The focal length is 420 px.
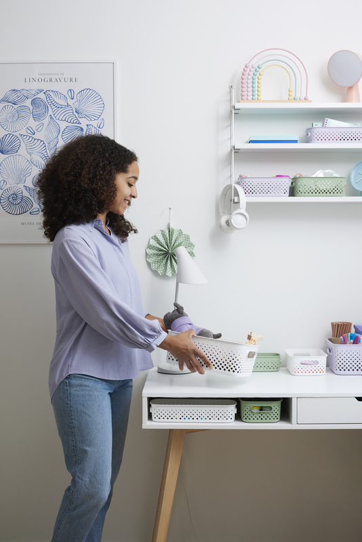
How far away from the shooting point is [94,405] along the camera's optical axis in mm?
1292

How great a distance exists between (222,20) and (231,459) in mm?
1988

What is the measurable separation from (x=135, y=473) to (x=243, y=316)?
2.90 ft

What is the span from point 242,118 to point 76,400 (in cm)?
137

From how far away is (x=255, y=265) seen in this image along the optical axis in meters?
1.92

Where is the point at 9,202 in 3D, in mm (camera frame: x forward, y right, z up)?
(1888, -769, 309)

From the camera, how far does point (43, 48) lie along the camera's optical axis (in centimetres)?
187

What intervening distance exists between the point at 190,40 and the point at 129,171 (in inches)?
32.1

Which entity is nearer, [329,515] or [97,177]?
[97,177]

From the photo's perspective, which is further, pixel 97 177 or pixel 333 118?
pixel 333 118

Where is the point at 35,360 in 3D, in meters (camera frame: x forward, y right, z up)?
(1.93, -0.67, -0.41)

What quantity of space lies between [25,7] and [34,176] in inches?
29.3

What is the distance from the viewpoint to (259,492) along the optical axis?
1950 mm

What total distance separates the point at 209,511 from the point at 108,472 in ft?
2.91

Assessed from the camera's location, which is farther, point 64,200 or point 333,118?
point 333,118

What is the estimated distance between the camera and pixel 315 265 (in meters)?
1.93

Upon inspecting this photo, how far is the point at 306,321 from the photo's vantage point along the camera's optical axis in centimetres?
193

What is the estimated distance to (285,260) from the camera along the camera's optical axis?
192 cm

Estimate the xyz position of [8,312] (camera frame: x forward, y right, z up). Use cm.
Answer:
(193, -79, -19)

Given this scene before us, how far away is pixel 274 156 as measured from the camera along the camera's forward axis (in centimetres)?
189

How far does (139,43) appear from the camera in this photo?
1863 millimetres
